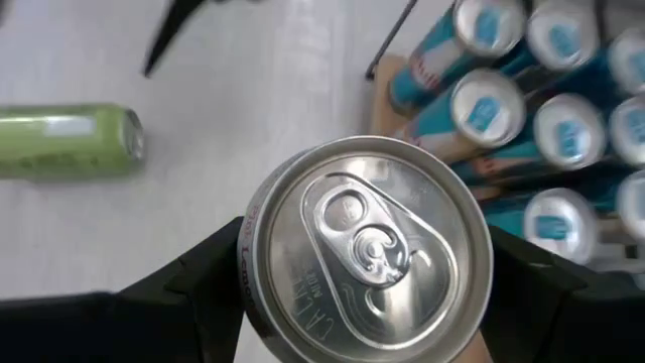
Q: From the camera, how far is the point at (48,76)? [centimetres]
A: 35 cm.
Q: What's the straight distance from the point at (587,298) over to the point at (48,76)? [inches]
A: 18 in.
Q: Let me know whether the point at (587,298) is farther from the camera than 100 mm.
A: No.
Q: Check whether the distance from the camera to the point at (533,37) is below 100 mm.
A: No.
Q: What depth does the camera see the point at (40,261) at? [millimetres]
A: 316 mm.
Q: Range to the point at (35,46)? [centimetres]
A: 35 cm.
